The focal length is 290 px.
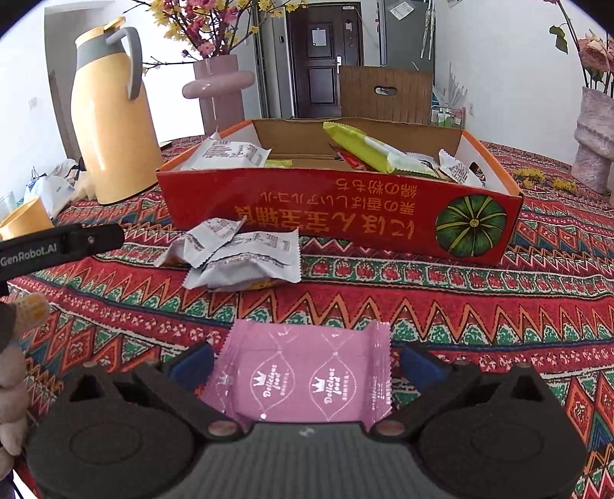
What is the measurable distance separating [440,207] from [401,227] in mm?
35

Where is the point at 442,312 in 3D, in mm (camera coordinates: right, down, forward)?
(92, 24, 178)

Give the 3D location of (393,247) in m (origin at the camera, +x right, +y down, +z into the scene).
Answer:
(0.070, -0.025, 0.227)

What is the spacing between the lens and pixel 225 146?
24.9 cm

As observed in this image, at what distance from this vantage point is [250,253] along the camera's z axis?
188mm

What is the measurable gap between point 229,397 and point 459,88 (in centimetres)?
233.9

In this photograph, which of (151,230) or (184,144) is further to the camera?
(184,144)

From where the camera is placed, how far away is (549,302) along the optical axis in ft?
0.561

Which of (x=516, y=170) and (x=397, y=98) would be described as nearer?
(x=516, y=170)

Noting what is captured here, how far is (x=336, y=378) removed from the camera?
0.117 m

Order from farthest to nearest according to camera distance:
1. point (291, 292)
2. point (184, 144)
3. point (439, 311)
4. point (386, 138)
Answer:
1. point (184, 144)
2. point (386, 138)
3. point (291, 292)
4. point (439, 311)

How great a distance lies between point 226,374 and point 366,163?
0.668 feet

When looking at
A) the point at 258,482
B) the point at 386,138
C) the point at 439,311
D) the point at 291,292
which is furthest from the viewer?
the point at 386,138

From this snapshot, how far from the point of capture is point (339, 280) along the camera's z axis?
0.686 ft

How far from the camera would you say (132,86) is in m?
0.283

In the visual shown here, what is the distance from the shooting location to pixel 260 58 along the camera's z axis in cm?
274.0

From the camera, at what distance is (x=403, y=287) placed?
199mm

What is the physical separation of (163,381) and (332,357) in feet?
0.245

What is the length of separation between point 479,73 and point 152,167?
1.840 meters

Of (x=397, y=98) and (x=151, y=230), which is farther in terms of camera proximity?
(x=397, y=98)

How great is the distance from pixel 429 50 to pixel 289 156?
2.868 meters

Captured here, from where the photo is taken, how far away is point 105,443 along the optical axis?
0.132 feet

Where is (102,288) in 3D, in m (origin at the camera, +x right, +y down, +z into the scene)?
(-0.194, 0.011, 0.219)
